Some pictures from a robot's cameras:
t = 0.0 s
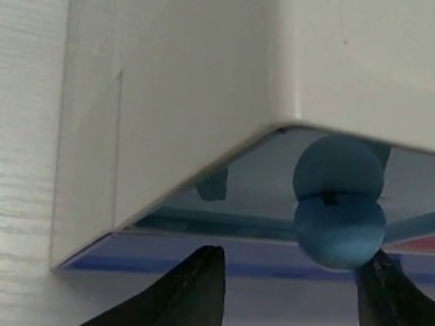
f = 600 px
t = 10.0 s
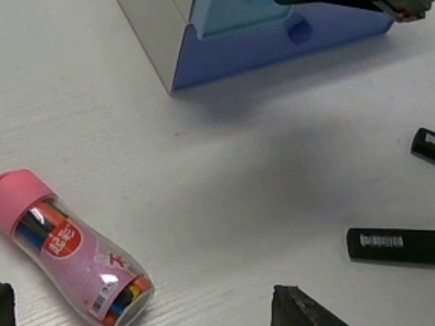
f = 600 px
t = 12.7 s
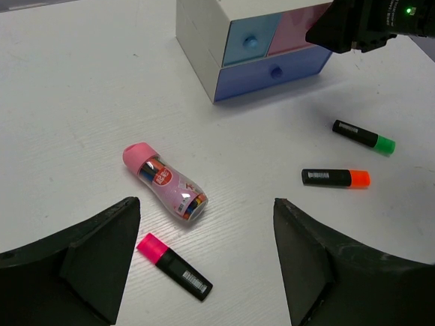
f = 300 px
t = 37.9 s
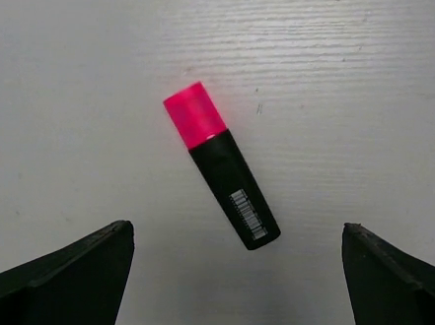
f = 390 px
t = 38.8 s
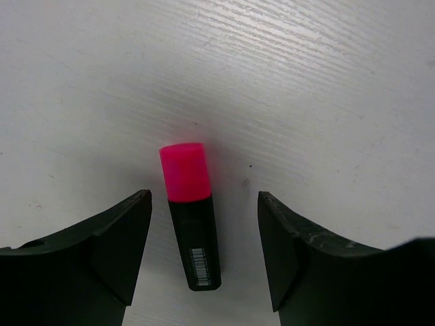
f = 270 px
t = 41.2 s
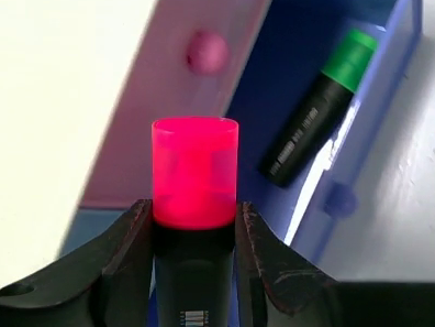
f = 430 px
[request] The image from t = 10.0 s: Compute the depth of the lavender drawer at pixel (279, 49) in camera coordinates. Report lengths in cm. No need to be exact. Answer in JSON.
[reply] {"result_cm": 53}
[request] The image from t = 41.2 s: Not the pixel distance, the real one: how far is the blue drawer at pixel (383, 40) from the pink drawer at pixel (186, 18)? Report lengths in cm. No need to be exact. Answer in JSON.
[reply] {"result_cm": 9}
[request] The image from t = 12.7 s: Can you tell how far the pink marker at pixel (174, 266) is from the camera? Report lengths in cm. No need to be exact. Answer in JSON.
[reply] {"result_cm": 35}
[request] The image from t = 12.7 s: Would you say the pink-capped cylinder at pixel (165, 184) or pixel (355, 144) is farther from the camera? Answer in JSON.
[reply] {"result": "pixel (355, 144)"}
